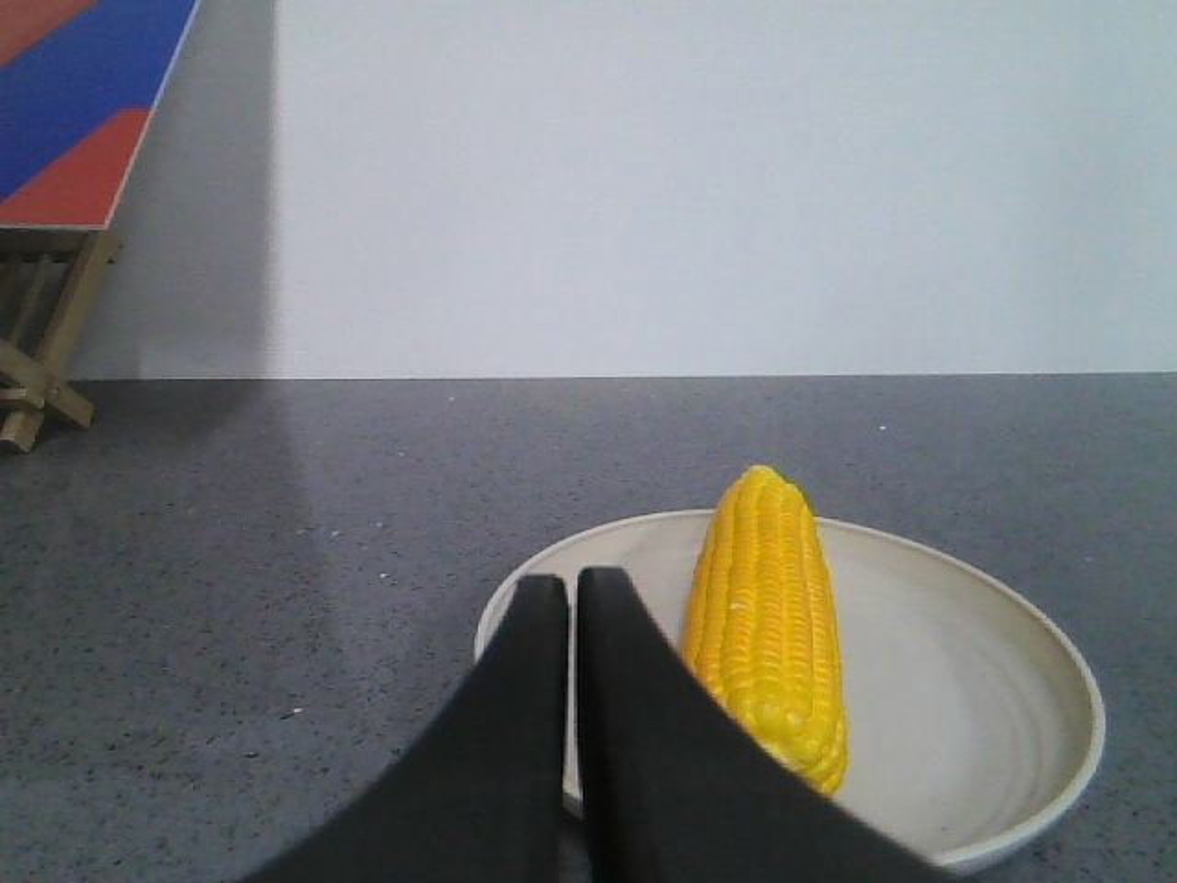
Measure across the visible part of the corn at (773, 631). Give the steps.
Physical size ≈ 4.7 cm
Edge pixels: (683, 641), (835, 625)
Apparent size = sqrt((835 - 683)^2 + (641 - 625)^2) = 153 px
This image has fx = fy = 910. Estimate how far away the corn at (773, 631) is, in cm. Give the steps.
Depth = focal length * physical size / apparent size = 910 * 4.7 / 153 = 28.0 cm
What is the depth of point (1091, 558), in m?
0.416
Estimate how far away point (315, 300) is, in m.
0.680
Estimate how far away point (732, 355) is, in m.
0.687
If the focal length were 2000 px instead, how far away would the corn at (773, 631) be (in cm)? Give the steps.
Depth = focal length * physical size / apparent size = 2000 * 4.7 / 153 = 61.4 cm
